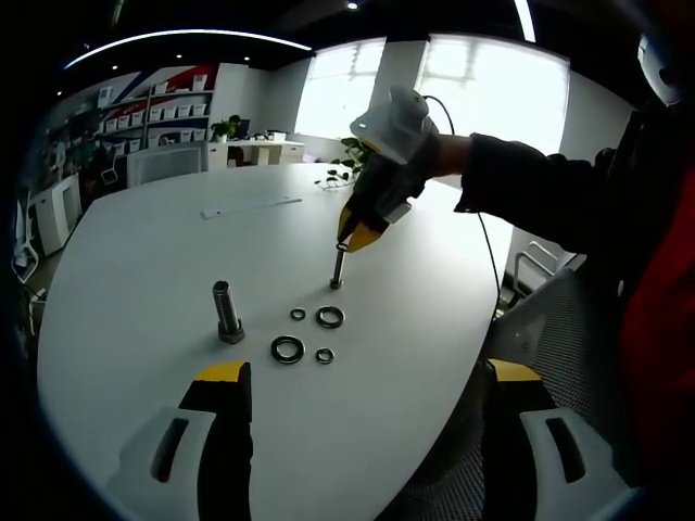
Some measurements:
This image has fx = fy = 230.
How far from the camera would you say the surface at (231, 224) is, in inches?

17.1

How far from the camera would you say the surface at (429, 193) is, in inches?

48.3

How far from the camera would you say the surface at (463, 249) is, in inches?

22.9

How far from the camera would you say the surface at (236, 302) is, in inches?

10.1

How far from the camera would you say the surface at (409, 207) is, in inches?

9.8

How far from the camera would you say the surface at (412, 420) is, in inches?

6.9

